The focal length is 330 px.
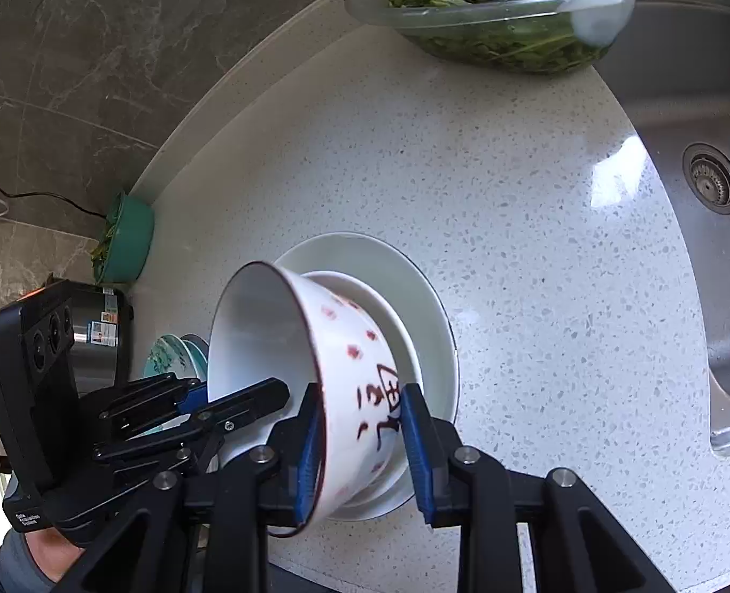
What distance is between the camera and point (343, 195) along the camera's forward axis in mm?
253

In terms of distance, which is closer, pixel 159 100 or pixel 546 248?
pixel 546 248

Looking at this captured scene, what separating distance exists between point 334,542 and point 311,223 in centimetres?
26.1

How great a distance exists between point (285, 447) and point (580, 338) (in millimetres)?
150

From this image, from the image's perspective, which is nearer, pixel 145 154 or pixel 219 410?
pixel 219 410

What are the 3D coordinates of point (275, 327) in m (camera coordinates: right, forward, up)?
(-0.049, 0.177, -0.017)

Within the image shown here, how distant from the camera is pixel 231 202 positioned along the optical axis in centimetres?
35.5

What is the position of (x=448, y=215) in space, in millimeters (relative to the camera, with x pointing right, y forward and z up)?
(53, 199, 51)

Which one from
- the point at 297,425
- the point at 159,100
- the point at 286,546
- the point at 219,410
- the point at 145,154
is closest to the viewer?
the point at 297,425

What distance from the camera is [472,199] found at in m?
0.192

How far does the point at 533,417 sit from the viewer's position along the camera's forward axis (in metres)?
0.151

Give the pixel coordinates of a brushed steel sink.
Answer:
[708, 116]

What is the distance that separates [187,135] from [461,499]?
0.543 meters

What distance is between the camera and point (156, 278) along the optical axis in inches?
18.30

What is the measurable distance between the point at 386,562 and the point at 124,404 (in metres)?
0.204

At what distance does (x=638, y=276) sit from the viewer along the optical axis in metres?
0.129

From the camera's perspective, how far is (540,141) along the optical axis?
0.169m

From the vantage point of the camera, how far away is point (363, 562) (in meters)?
0.185
